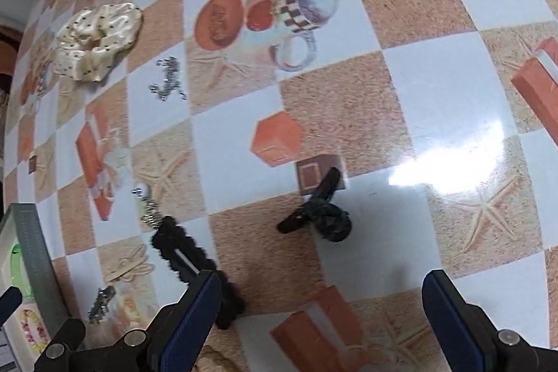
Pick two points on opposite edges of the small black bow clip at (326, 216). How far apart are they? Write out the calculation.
Actual size ≈ 2.9 cm
Edges: (308, 199), (347, 236)
Size in the image = √((347 - 308)² + (236 - 199)²) = 54 px
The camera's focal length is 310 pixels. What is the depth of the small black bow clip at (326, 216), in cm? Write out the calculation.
Depth = focal length · actual size / size in the image = 310 · 2.9 / 54 = 16.6 cm
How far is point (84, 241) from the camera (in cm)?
21.7
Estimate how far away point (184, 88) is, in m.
0.19
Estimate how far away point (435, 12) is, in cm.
15.6
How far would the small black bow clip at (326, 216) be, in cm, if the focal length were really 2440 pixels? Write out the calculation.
Depth = focal length · actual size / size in the image = 2440 · 2.9 / 54 = 131.0 cm
